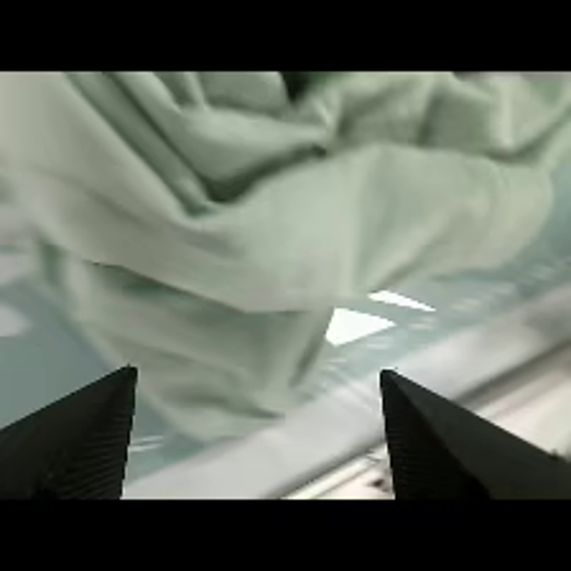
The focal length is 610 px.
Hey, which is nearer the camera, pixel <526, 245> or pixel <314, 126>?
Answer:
pixel <314, 126>
